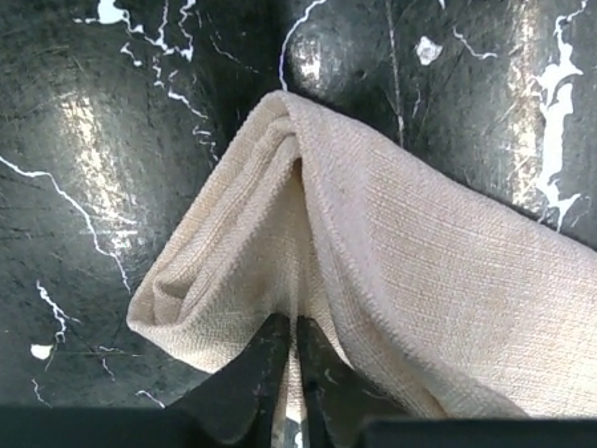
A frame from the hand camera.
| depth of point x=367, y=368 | 4.1 inches. |
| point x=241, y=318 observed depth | 5.1 inches. |
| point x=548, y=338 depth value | 5.9 inches. |
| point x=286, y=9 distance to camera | 4.9 inches. |
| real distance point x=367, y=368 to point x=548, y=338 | 2.9 inches. |
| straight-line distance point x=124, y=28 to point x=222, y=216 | 1.9 inches. |
